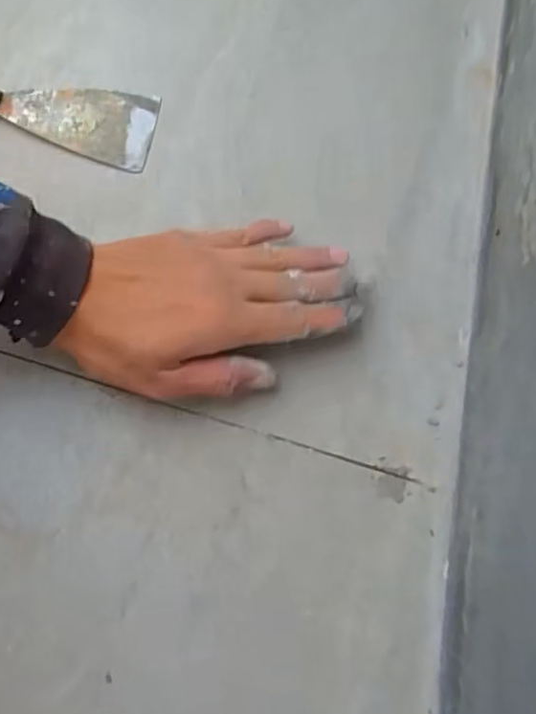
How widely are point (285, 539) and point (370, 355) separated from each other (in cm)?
11.4

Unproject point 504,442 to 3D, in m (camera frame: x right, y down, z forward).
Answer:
(0.108, 0.034, 0.316)

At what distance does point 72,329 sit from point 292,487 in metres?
0.148

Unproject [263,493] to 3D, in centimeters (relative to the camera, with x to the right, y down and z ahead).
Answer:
(-0.4, 6.8, 36.7)

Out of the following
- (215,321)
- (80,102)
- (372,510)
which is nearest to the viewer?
(215,321)

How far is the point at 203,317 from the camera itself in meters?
0.329

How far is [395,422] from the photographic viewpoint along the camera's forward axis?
38.7 centimetres

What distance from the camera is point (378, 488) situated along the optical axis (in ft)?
1.230

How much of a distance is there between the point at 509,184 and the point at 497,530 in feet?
0.650

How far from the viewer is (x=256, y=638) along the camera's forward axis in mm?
349

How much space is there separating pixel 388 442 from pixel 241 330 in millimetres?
109

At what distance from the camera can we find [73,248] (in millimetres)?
317

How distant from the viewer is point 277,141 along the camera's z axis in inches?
17.39

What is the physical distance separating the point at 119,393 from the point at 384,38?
0.350 metres

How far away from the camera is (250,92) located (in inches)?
17.81

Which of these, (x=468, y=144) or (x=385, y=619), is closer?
(x=385, y=619)

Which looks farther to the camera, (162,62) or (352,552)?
(162,62)

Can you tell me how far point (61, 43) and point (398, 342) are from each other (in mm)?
355

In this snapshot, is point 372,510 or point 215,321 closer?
point 215,321

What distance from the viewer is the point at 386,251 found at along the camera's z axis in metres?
0.419

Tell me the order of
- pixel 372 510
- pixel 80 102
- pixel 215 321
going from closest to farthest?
pixel 215 321
pixel 372 510
pixel 80 102

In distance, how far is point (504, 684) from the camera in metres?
0.286

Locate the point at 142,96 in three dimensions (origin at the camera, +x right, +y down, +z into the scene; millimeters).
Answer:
(-95, -197, 436)
